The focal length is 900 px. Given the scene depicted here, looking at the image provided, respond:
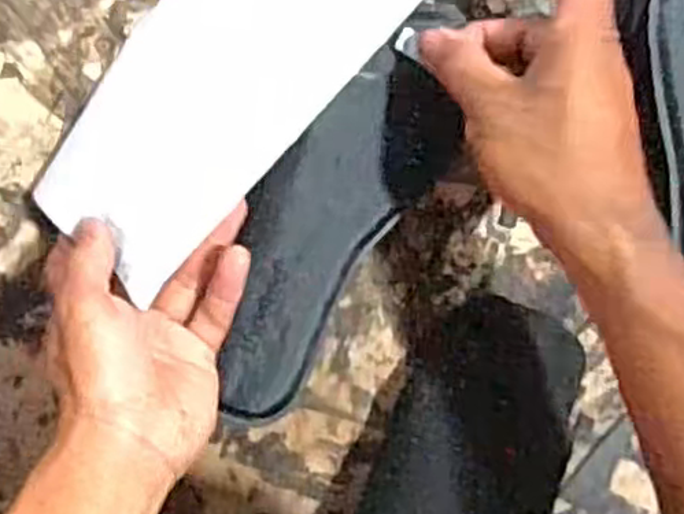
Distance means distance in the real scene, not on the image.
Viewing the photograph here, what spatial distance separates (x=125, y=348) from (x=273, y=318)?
4.16 inches

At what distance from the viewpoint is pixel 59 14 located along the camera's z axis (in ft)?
1.579

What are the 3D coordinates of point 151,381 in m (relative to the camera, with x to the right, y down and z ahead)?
(-0.086, 0.055, 0.403)

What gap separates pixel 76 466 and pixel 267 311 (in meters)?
0.141

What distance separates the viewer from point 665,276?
1.217ft

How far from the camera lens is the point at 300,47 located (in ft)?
1.515

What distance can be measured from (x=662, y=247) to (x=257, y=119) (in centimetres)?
19.7

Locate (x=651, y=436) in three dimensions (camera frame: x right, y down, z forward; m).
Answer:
(0.115, 0.066, 0.378)

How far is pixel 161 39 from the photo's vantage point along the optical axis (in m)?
0.481

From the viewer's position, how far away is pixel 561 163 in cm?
38.4

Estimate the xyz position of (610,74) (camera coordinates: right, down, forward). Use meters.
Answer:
(0.110, -0.078, 0.390)

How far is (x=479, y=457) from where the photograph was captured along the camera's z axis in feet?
1.684

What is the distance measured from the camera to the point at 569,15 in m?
0.401

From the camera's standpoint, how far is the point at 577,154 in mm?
383

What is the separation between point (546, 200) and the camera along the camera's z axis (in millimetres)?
385

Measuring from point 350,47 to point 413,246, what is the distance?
12.5cm
